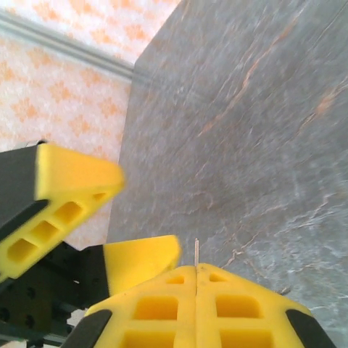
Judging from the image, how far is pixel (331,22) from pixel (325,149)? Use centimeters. 10.7 cm
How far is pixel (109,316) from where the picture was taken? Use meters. 0.064 m
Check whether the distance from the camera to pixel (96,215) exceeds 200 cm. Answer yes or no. no
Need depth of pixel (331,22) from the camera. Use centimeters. 21.7 cm
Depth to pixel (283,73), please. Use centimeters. 25.5 cm
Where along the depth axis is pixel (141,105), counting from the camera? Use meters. 0.627 m
